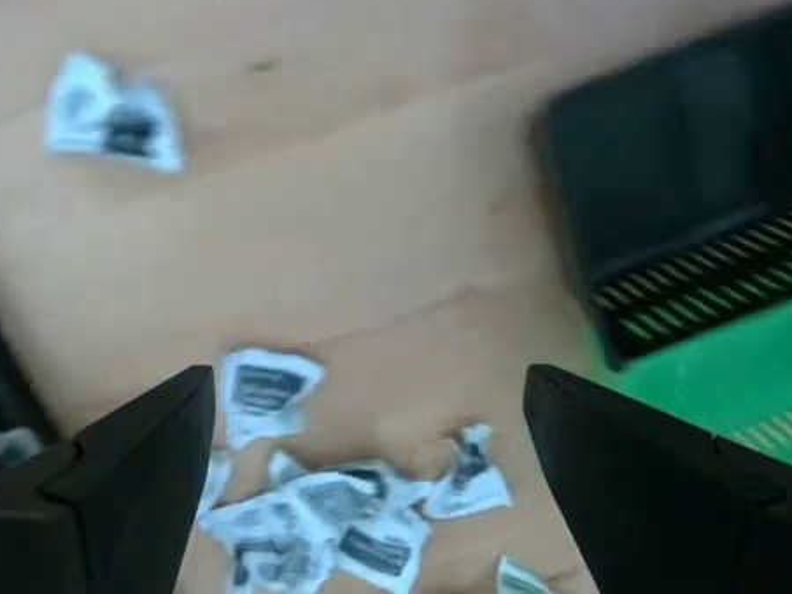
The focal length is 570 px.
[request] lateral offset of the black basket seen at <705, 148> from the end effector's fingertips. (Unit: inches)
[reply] 6.2 to the right
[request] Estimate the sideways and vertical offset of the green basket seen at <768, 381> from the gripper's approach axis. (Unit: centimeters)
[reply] 22.2 to the right / 8.9 down
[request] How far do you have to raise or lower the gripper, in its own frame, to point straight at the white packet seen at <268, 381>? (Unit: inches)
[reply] 2.9 down
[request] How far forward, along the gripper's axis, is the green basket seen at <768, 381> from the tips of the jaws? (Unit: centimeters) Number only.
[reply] 15.8
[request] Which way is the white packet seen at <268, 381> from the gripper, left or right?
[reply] left
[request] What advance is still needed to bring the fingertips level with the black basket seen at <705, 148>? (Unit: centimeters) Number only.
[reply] 15.1
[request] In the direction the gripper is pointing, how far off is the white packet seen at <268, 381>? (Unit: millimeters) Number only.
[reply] 132
